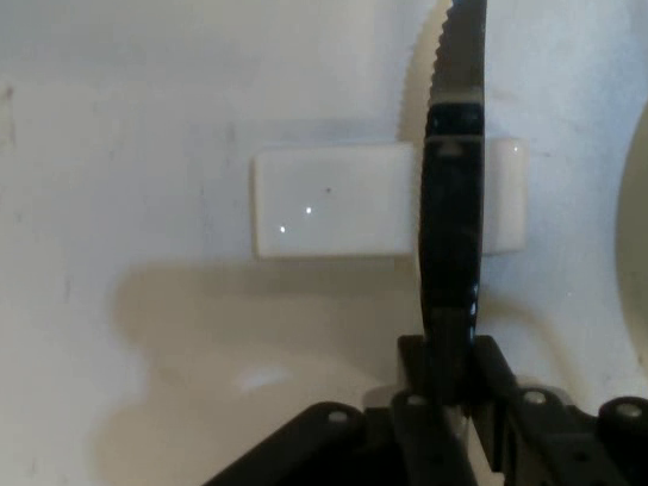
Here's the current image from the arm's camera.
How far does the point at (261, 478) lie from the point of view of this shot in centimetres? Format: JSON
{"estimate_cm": 11.3}
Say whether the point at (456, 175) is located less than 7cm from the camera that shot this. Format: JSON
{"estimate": false}
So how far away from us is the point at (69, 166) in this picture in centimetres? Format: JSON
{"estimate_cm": 21.8}
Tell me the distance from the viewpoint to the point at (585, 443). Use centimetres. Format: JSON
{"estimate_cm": 11.3}
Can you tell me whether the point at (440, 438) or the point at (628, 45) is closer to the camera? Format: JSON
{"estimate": "point at (440, 438)"}
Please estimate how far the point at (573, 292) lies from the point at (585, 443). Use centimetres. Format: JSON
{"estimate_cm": 10.5}
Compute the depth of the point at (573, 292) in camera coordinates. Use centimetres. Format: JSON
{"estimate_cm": 21.2}
